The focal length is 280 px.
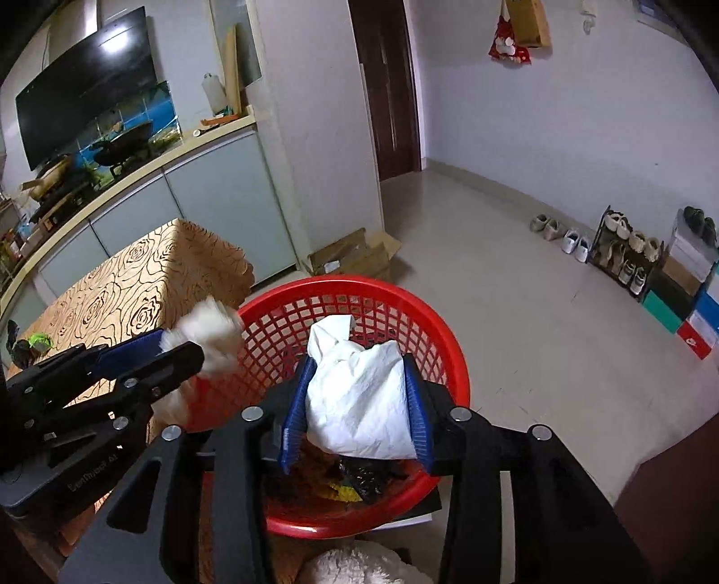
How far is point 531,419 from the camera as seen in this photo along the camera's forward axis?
0.684 m

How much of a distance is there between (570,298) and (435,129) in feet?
5.245

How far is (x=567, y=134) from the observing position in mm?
985

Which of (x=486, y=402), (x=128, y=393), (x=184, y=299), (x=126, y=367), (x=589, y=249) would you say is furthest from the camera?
(x=589, y=249)

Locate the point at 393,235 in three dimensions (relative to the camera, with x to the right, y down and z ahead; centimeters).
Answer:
(19.4, -32.3, 145.9)

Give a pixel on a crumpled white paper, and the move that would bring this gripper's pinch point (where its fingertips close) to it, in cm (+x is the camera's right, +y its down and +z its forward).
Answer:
(359, 404), offset (0.0, 0.3, -3.5)

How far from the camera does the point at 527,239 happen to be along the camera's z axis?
4.235 feet

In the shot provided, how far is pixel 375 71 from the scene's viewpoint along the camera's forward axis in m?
1.437

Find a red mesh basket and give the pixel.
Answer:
[314, 283]

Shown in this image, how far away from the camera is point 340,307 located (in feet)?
0.848

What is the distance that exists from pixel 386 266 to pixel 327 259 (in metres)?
0.223

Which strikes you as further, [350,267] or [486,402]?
[350,267]

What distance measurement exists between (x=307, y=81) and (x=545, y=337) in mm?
1197

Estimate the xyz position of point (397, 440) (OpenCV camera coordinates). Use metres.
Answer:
(0.015, 0.053, 0.090)

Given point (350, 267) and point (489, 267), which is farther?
point (489, 267)

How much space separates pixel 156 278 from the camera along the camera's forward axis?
0.292 meters

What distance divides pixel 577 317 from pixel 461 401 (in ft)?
3.766

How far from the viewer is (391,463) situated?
0.168 metres

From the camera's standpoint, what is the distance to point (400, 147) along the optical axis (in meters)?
1.928
